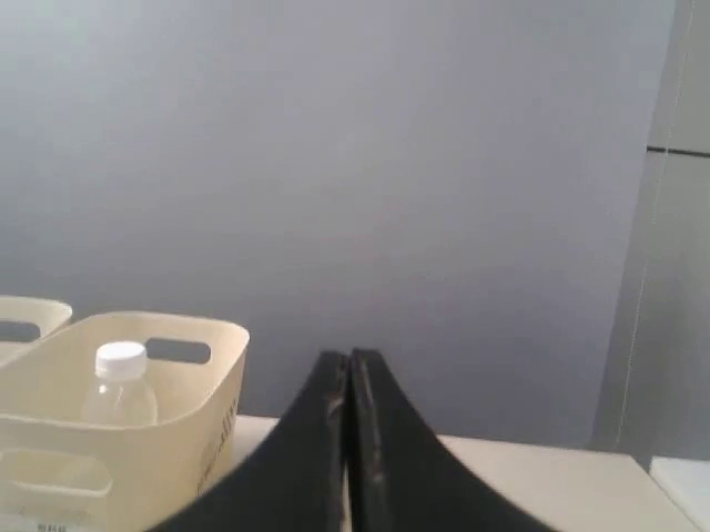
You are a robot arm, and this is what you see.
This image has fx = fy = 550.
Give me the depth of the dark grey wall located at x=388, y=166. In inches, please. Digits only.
33.1

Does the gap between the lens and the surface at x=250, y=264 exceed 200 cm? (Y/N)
N

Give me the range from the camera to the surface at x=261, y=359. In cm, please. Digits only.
90.4

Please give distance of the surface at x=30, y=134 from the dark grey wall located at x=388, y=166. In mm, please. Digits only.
556

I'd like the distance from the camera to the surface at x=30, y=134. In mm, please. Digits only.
854

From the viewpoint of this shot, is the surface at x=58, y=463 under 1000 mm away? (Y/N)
Y

